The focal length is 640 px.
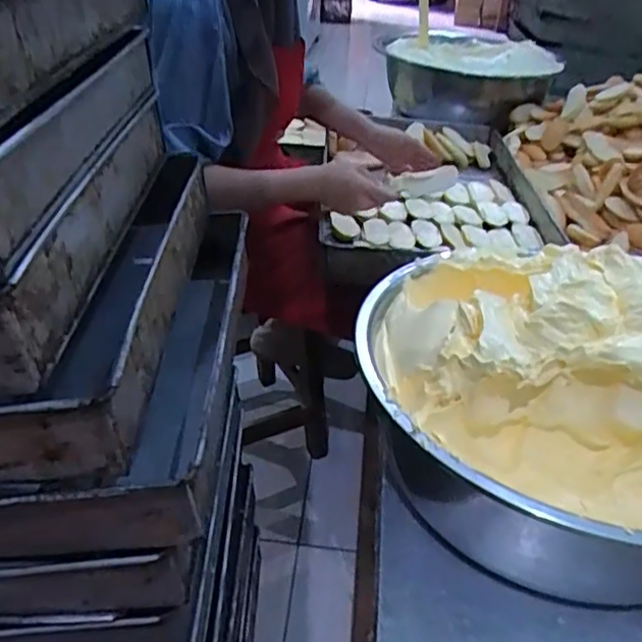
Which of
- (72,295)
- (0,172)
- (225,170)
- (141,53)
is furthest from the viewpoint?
(225,170)

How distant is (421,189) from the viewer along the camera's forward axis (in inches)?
36.91

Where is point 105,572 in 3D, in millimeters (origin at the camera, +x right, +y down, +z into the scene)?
(-135, 157, 400)

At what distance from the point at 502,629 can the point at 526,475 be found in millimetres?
116

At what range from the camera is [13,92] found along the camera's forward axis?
0.975ft

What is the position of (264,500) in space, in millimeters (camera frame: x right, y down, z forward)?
(-119, 379, 1346)

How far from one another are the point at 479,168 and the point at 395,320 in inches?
31.73

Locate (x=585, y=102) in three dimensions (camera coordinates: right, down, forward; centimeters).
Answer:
(56.6, -46.8, 136.8)

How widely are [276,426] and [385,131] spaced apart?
63.9 cm

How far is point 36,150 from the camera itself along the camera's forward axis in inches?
12.35

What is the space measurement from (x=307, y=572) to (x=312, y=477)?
0.743ft

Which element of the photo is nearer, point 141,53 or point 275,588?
point 141,53

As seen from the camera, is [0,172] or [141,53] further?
[141,53]

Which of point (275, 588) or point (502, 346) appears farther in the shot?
point (275, 588)

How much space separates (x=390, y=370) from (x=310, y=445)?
93.4cm

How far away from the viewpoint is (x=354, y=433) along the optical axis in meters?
1.50

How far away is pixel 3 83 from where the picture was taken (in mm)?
289

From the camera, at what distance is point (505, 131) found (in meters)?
1.38

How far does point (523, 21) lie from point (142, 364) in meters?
1.72

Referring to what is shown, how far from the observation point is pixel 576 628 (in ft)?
1.58

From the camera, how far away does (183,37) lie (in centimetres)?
73.9

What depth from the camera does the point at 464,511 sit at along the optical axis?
0.52 m

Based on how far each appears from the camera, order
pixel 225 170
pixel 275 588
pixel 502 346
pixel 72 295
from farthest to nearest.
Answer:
pixel 275 588, pixel 225 170, pixel 502 346, pixel 72 295
